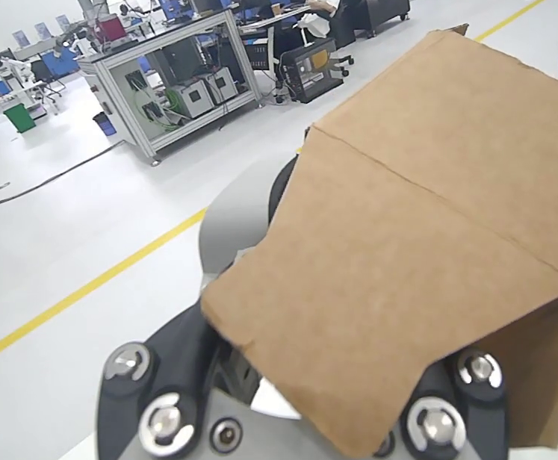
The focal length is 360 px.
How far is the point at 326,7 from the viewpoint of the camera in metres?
2.906

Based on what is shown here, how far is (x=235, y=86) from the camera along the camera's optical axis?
3.217m

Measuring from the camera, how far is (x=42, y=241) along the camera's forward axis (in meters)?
2.647

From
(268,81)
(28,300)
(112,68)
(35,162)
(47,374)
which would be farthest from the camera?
(35,162)

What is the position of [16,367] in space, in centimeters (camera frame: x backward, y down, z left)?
(-175.4, 63.8, 122.6)

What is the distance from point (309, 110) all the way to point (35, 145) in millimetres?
4275

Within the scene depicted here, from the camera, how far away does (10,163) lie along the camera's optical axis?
469.1cm

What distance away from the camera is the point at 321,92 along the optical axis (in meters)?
3.070

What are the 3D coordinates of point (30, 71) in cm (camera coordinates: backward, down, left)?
(-643.2, -292.9, 465.0)

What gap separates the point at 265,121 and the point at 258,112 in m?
0.281

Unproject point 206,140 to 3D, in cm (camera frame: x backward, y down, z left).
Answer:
(-308.2, -78.1, 63.0)

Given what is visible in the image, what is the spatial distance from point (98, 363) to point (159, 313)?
0.995 feet

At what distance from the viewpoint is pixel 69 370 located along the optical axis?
5.345 feet

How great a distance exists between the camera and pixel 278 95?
3.198 meters

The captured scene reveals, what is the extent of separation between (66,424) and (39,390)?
276 mm

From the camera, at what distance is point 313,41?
10.115ft

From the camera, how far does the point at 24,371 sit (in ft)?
5.612

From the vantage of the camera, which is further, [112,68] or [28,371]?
[112,68]

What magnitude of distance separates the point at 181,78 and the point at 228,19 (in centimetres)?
79.8

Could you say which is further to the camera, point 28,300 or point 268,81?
point 268,81

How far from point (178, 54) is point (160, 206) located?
5.861 ft

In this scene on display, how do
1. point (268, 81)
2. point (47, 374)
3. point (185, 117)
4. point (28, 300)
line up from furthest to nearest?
point (268, 81) > point (185, 117) > point (28, 300) > point (47, 374)
